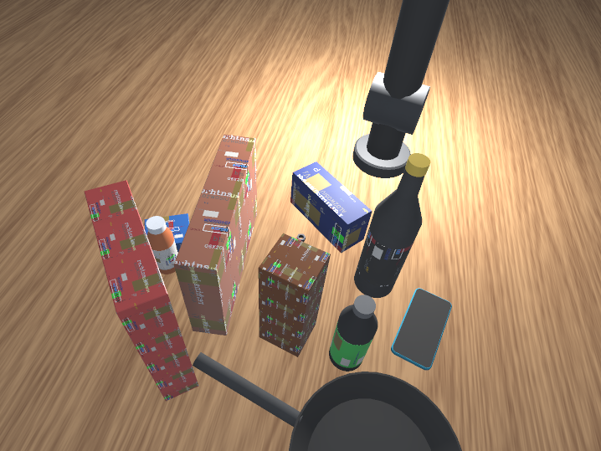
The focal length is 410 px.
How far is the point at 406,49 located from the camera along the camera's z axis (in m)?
0.78

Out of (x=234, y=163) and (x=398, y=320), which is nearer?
(x=234, y=163)

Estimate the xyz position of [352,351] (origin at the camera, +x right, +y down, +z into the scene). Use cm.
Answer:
(7.8, 18.6, 60.7)

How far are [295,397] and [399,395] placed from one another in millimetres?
159

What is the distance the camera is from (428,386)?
2.166 feet

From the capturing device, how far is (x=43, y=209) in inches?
33.16

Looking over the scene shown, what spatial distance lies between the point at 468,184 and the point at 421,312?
400 millimetres

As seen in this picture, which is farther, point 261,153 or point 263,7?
point 263,7

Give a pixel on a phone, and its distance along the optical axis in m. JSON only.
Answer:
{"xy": [422, 329], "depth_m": 0.718}

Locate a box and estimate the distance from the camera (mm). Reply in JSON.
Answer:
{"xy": [219, 237], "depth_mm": 579}

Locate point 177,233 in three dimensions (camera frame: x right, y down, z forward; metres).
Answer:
(-0.236, 0.016, 0.790)

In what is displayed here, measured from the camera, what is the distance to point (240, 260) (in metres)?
0.74

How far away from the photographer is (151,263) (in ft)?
1.48

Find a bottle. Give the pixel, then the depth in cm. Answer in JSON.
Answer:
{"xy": [161, 244], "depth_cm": 69.9}

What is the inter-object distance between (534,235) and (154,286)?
0.81 m

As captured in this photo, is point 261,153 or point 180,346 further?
point 261,153

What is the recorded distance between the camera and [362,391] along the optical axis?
632 mm

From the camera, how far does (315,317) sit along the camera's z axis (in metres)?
0.68

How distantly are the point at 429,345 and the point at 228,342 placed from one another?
0.34 meters

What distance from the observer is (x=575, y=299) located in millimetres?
790
